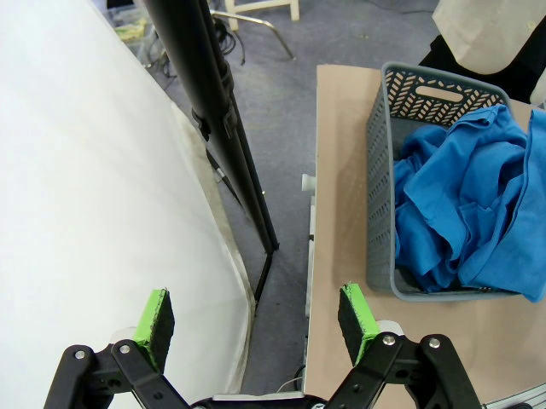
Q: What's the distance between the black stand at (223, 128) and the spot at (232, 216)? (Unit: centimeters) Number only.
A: 114.6
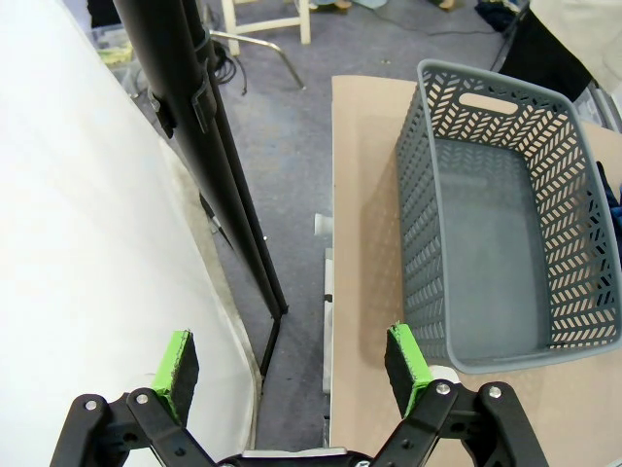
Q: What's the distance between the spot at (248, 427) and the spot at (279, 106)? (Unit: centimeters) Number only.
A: 131.2
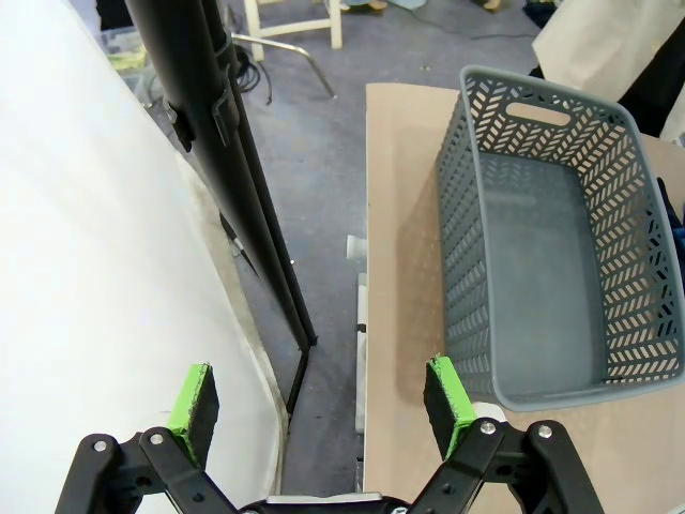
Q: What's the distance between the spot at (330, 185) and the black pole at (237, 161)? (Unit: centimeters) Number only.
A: 124.7
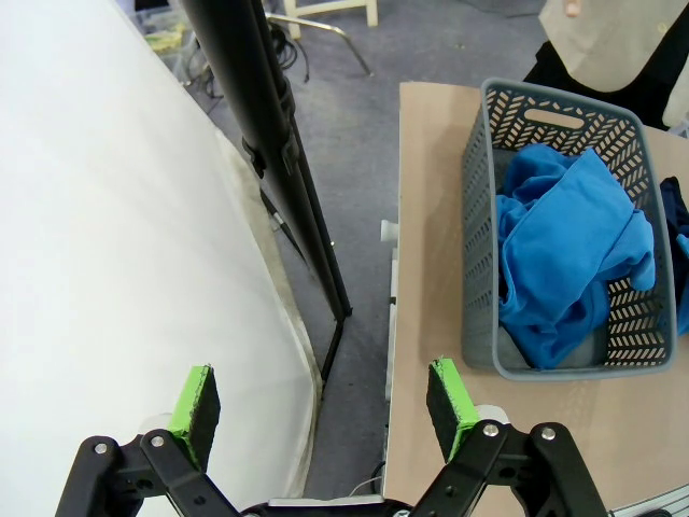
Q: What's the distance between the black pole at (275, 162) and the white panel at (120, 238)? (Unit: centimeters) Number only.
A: 35.2
